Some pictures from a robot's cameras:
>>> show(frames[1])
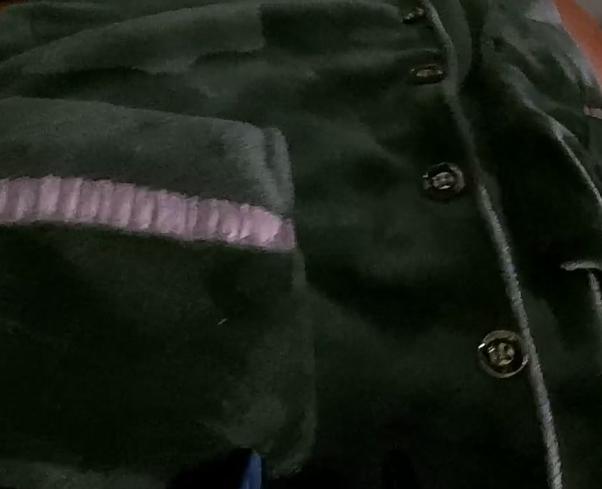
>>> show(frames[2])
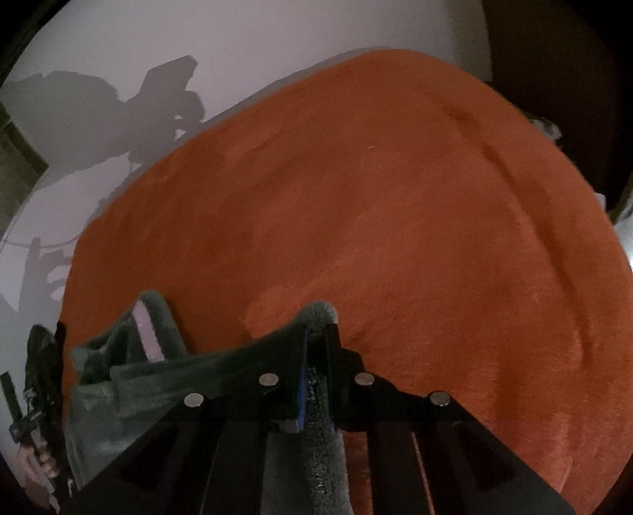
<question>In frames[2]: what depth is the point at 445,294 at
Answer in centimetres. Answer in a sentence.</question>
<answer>The camera is separated from the point at 445,294 by 16.0 cm.</answer>
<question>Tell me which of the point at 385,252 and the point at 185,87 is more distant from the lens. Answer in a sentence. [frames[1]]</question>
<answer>Of the point at 385,252 and the point at 185,87, the one with the larger depth is the point at 185,87.</answer>
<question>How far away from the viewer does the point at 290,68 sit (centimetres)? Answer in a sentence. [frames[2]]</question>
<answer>The point at 290,68 appears at a camera distance of 49.4 cm.</answer>
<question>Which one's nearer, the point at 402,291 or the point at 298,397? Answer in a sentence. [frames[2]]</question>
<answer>Comparing how far the point at 402,291 and the point at 298,397 are from the camera, the nearer is the point at 298,397.</answer>
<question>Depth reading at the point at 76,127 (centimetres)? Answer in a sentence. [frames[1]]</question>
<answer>The distance between the camera and the point at 76,127 comes out to 12.0 cm.</answer>
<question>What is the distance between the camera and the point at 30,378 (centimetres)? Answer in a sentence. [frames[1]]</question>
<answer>From the lens, the point at 30,378 is about 9.3 cm away.</answer>
